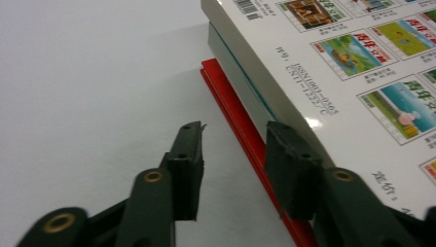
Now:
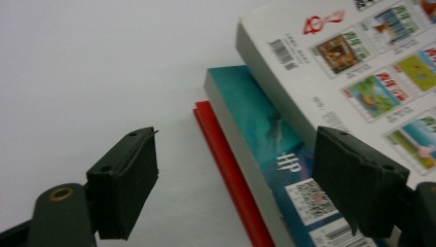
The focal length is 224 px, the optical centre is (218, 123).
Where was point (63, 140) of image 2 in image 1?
[72, 117]
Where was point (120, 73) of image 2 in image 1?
[120, 41]
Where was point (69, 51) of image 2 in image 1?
[64, 24]
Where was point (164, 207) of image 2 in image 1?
hidden
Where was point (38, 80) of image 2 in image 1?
[38, 59]
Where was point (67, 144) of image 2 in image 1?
[76, 121]
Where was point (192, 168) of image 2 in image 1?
[205, 132]
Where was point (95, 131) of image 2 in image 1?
[102, 104]
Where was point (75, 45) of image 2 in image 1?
[70, 17]
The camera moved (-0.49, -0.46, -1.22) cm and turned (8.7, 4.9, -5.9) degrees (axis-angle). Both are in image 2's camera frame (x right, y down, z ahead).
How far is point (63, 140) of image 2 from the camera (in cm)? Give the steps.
Same point in image 1: (72, 117)
Lens distortion: small
Corrected for the turn = (72, 117) rotated by (-8.7, -4.9, 5.9) degrees = (42, 135)
Disparity in x = 42 - 63 = -21 px
Pixels from centre = 42 - 218 = -176 px
Depth = (focal length × move right - pixels from centre × move ahead) / disparity = (224 × (-0.49) - (-176) × (-1.22)) / (-21) = (-109.76 - 214.72) / (-21) = -324.48 / (-21) = 15.5 cm
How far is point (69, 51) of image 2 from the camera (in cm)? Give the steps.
Same point in image 1: (64, 24)
Lens distortion: small
Corrected for the turn = (64, 24) rotated by (-8.7, -4.9, 5.9) degrees = (54, 42)
Disparity in x = 54 - 69 = -15 px
Pixels from centre = 54 - 218 = -164 px
Depth = (focal length × move right - pixels from centre × move ahead) / disparity = (224 × (-0.49) - (-164) × (-1.22)) / (-15) = (-109.76 - 200.08) / (-15) = -309.84 / (-15) = 20.7 cm
